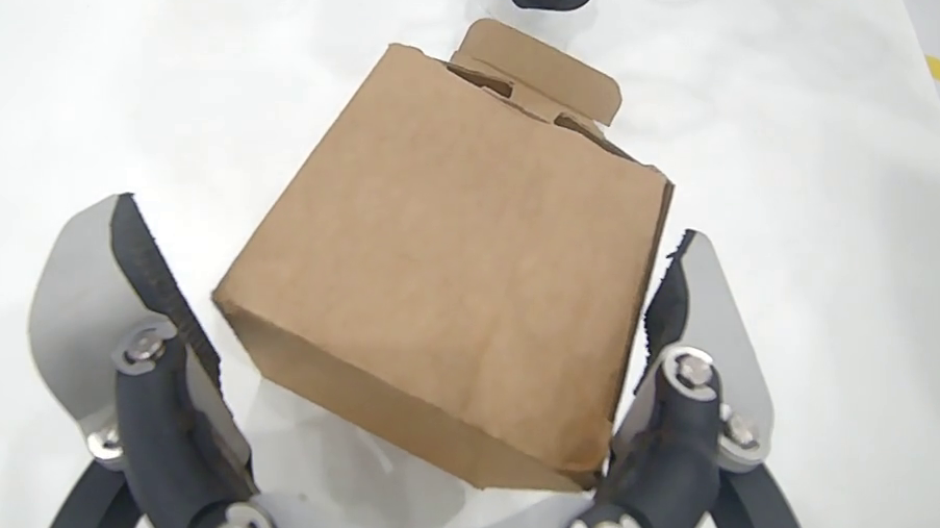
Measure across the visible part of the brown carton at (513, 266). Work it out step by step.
Actual size ≈ 8.0 cm
Endpoints: (307, 159), (634, 329)
Size in the image = √((634 - 307)² + (329 - 159)²) = 369 px
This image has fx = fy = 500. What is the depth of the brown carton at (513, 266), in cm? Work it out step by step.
Depth = focal length × actual size / size in the image = 500 × 8.0 / 369 = 10.8 cm
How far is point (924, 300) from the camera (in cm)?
22.9
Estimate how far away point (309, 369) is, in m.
0.113
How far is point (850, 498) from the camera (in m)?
0.176
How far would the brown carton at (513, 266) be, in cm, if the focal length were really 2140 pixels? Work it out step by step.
Depth = focal length × actual size / size in the image = 2140 × 8.0 / 369 = 46.4 cm
